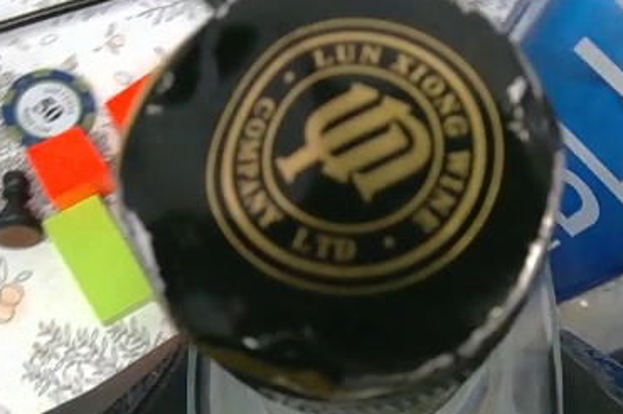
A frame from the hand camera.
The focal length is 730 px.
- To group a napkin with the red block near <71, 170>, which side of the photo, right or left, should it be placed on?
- left
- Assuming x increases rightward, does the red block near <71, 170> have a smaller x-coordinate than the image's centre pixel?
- yes
